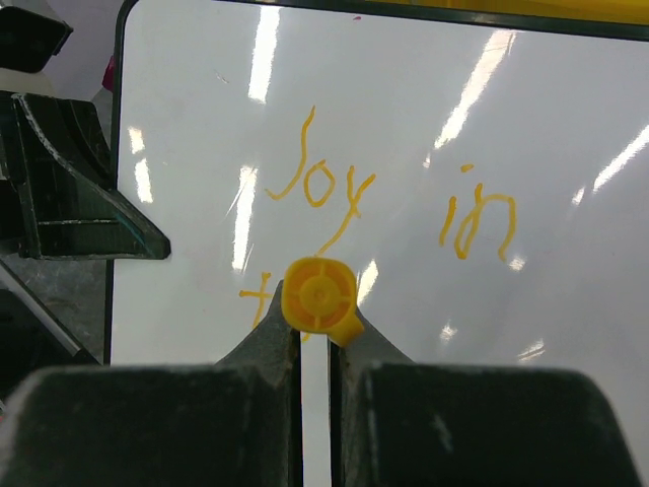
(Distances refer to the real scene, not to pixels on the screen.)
Could you work out the distance between the spot at pixel x=34, y=163 and the spot at pixel x=616, y=231? Answer in a sentence. Answer: The spot at pixel x=616, y=231 lies at a distance from the spot at pixel x=34, y=163 of about 31.3 cm.
What's the distance from my viewpoint to the spot at pixel x=325, y=251? Answer in a sentence. Answer: The spot at pixel x=325, y=251 lies at roughly 21.7 cm from the camera.
Which is more close to camera, the spot at pixel x=616, y=231 or the spot at pixel x=34, y=163? Answer in a sentence. Answer: Checking the spot at pixel x=616, y=231 against the spot at pixel x=34, y=163, the one with less depth is the spot at pixel x=616, y=231.
how far is the spot at pixel x=272, y=27 from the spot at pixel x=325, y=251 in real life
Answer in a sentence. Answer: distance from the spot at pixel x=325, y=251 to the spot at pixel x=272, y=27 is roughly 11.9 cm
How far off is the spot at pixel x=591, y=332 from whoever took this picture? Answer in a sentence. Answer: The range from the camera to the spot at pixel x=591, y=332 is 18.1 cm.
How far does the spot at pixel x=273, y=120 lie from the point of view of this shot? Answer in a sentence. Answer: The distance between the lens and the spot at pixel x=273, y=120 is 21.1 cm.
At what distance from the camera does the spot at pixel x=526, y=320 appear? Answer in a sentence. Answer: The camera sees the spot at pixel x=526, y=320 at a depth of 18.9 cm.
Please report the distance between the lens and the spot at pixel x=272, y=27. Answer in a sentence. Answer: The distance from the camera to the spot at pixel x=272, y=27 is 20.2 cm.
